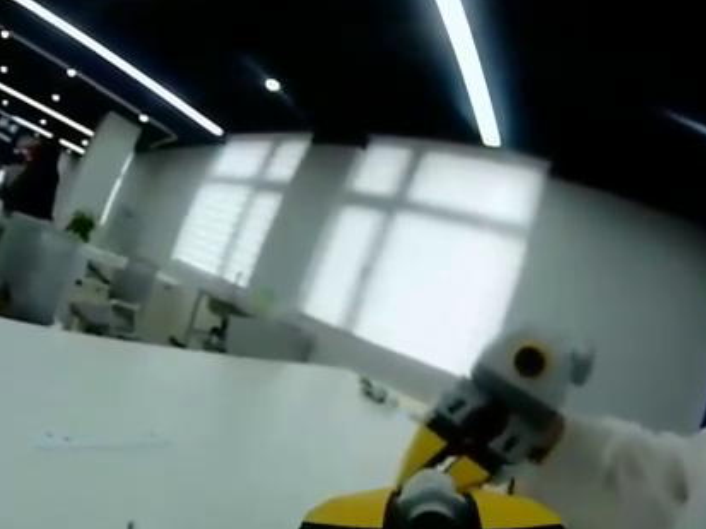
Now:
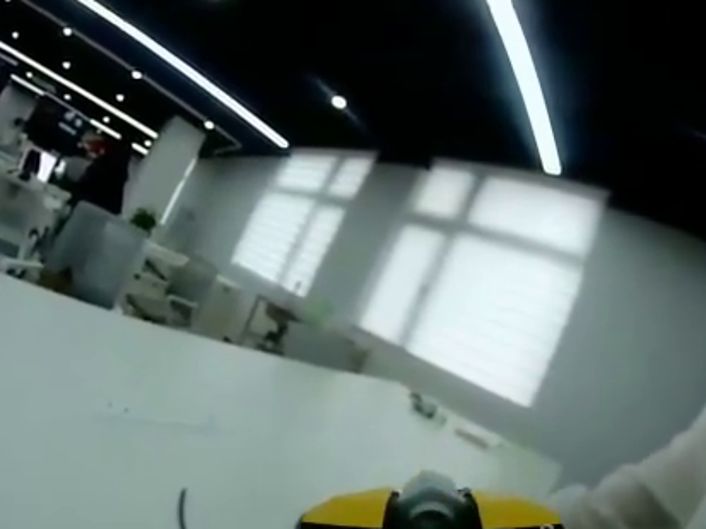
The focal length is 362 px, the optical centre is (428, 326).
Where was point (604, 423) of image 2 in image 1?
hidden
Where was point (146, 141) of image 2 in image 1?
[82, 140]
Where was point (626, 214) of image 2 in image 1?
[569, 184]
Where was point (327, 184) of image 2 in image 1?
[263, 169]
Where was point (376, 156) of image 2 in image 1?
[311, 138]
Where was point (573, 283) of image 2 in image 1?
[517, 254]
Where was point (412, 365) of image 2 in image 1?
[358, 348]
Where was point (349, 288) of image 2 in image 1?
[290, 275]
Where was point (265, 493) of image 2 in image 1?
[217, 509]
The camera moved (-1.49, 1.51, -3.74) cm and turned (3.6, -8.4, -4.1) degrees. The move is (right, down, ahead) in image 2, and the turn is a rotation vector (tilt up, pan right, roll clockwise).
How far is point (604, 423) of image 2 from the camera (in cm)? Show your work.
In image 1: hidden, so can't triangulate
Estimated depth ≈ 209.2 cm
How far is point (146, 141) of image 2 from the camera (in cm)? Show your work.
In image 1: (82, 140)
Lens distortion: too large to triangulate
Estimated depth ≈ 378.4 cm
